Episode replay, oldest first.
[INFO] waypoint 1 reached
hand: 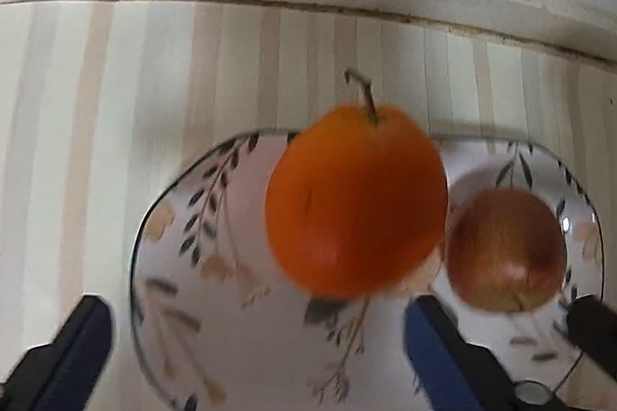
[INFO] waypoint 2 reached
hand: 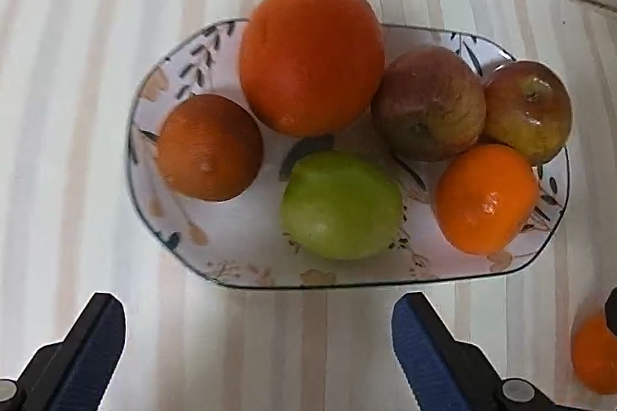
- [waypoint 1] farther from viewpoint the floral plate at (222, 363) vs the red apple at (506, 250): floral plate
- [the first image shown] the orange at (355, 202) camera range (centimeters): 16
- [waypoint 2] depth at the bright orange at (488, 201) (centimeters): 21
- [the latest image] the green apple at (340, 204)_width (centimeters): 6
